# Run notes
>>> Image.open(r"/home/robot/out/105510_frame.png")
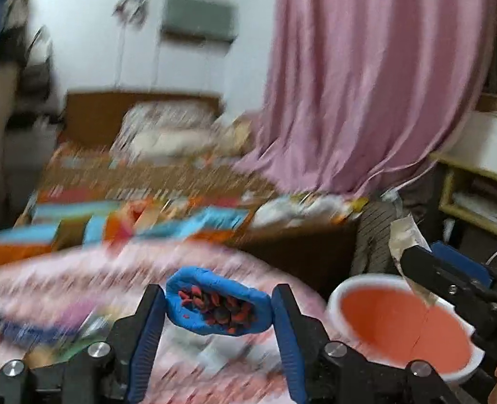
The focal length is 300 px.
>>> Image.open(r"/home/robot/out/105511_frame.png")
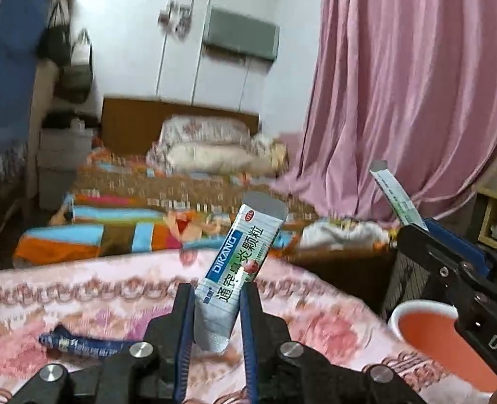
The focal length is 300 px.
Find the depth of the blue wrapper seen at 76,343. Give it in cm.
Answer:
17.7 centimeters
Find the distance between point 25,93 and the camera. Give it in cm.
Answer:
118.1 centimeters
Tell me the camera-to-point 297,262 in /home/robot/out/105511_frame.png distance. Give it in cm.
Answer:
79.1 centimeters
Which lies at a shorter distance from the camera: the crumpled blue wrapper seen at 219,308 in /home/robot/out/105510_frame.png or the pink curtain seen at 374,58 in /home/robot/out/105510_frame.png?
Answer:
the crumpled blue wrapper
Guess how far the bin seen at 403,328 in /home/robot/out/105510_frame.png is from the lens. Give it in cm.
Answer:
46.9 centimeters
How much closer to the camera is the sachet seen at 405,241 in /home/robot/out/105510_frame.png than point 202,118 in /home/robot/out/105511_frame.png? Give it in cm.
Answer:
212.2 centimeters
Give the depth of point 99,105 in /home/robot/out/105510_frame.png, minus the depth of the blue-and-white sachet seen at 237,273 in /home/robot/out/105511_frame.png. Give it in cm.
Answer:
200.7 centimeters
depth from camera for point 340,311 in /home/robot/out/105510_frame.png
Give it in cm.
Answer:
42.6 centimeters
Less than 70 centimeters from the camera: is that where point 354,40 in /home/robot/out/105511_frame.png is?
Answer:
nope
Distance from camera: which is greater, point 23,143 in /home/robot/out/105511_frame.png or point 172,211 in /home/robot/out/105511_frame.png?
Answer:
point 23,143 in /home/robot/out/105511_frame.png
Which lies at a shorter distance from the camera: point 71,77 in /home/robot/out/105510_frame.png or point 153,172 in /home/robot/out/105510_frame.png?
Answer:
point 153,172 in /home/robot/out/105510_frame.png
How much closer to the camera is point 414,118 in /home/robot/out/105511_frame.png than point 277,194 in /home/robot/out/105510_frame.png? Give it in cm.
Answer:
29.3 centimeters
